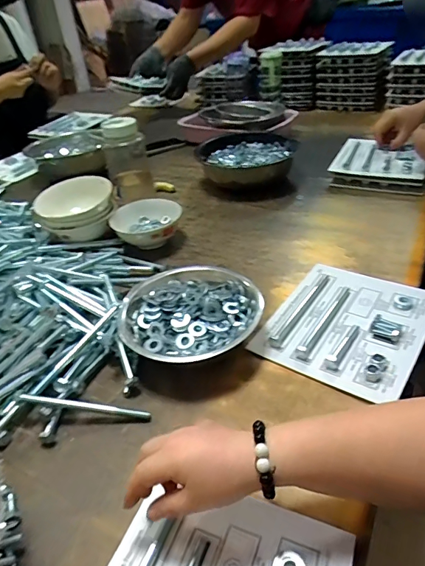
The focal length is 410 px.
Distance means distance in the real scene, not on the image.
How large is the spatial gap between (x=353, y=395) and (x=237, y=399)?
131 mm

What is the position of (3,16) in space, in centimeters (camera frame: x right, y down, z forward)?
(-76.5, -97.6, 150.8)

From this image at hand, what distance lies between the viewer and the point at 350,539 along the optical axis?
34.4cm

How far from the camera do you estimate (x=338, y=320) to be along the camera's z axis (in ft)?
1.855

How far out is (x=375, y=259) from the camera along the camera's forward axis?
2.265 feet

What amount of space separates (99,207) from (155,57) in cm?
110.1

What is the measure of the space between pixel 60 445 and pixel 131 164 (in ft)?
1.848

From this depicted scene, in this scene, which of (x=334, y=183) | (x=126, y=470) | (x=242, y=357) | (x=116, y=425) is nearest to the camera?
(x=126, y=470)

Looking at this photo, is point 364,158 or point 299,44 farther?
point 299,44

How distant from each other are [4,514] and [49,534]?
0.048 meters

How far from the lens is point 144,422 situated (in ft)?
1.533

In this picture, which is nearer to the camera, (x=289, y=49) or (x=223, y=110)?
(x=223, y=110)

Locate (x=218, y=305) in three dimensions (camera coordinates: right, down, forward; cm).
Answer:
(0.9, 3.2, 57.8)

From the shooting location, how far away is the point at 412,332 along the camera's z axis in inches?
20.80

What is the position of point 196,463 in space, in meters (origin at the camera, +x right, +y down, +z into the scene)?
(-0.012, 0.140, 0.318)

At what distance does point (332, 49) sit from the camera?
4.856 ft

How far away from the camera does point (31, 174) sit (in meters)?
1.158

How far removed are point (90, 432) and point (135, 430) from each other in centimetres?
5.3

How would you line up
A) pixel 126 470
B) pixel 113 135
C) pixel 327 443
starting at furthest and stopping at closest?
pixel 113 135 > pixel 126 470 > pixel 327 443

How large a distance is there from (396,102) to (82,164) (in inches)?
39.37

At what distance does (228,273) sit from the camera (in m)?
0.595

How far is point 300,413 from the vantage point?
46.4cm
